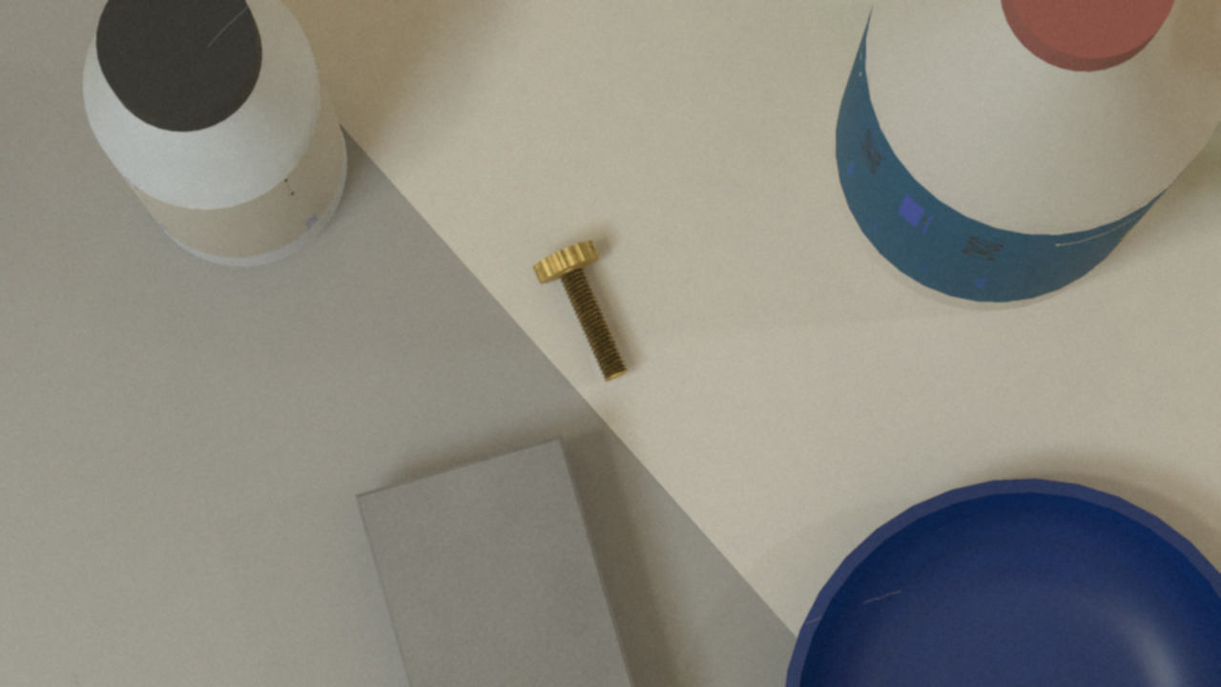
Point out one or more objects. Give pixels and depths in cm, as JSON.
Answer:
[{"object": "bolt", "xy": [584, 302], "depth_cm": 89.0}]

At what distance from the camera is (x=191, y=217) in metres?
0.829

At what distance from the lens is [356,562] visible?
893 millimetres

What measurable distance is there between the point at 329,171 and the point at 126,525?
94mm

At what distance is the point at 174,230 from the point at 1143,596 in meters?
0.223

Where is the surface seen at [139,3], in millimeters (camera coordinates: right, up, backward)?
(-88, 63, -762)

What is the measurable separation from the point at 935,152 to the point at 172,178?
0.150 meters

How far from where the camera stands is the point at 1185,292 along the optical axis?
0.900m

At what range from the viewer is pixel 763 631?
2.926 feet

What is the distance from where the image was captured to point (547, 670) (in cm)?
86.3

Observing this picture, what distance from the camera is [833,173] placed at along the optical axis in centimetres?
90.3

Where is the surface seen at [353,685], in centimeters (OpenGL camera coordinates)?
(-5.6, -7.5, -89.0)

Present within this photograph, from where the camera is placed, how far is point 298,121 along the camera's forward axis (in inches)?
31.48

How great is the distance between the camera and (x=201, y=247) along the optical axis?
0.877 metres

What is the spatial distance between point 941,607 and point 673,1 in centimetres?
14.7
